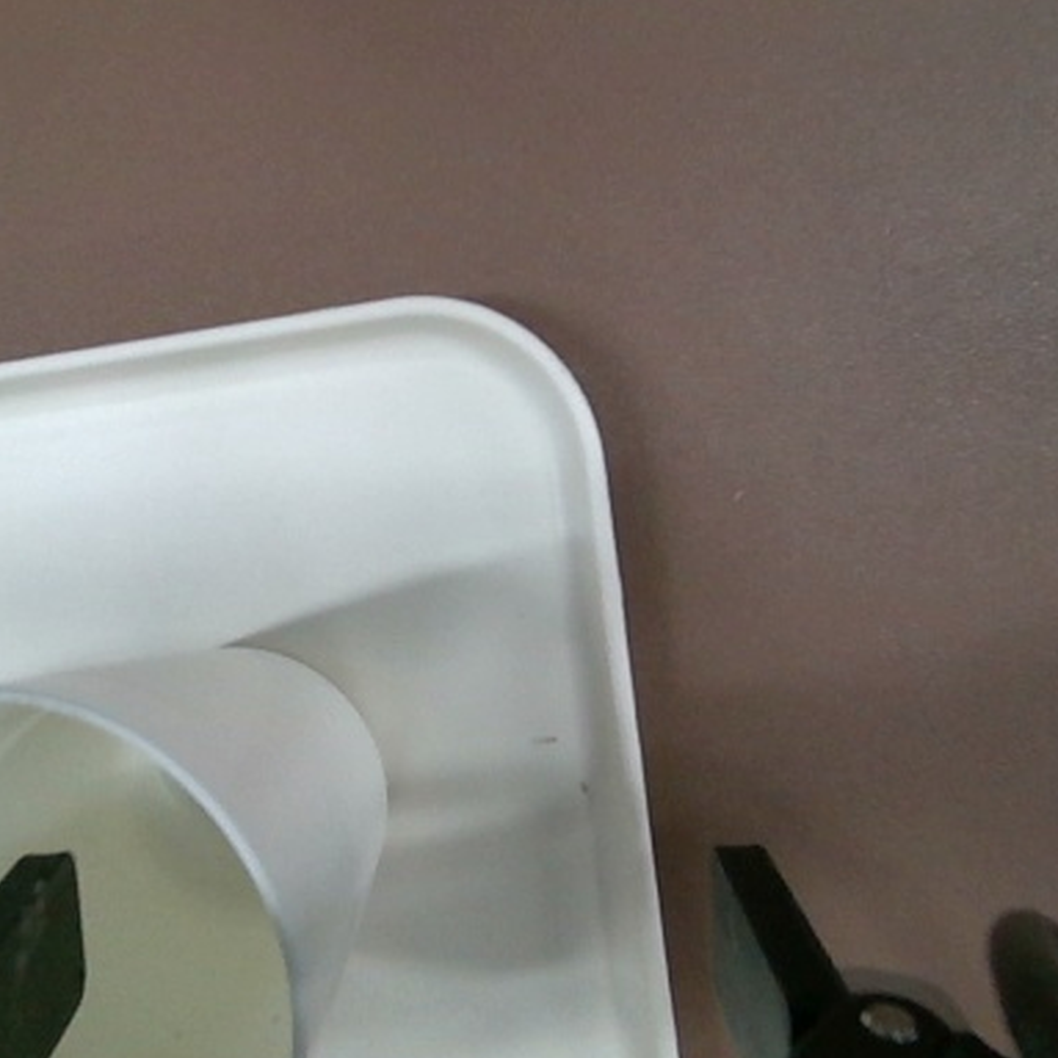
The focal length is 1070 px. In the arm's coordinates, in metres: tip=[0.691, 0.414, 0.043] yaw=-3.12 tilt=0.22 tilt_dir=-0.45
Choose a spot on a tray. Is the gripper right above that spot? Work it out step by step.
Tray: at (357, 493)
Where the gripper would land: (394, 865)
Error right in the picture ~ -0.017 m
Error up in the picture ~ 0.056 m
Picture right, in the arm's axes = (cos(yaw), sin(yaw)) = (cos(-3.12), sin(-3.12)) = (-1.000, -0.022)
Picture up, in the arm's axes = (-sin(yaw), cos(yaw)) = (0.022, -1.000)
Move = error right * picture right + error up * picture up = -0.017 * (-1.000, -0.022) + 0.056 * (0.022, -1.000) = (0.018, -0.056) m
Goal = tip + move = (0.691, 0.414) + (0.018, -0.056) = (0.709, 0.358) m
Distance to move = sqrt(0.018**2 + (-0.056)**2) = 0.059 m
Lined up (within 0.02 m)? 0.059 >= 0.02, so no
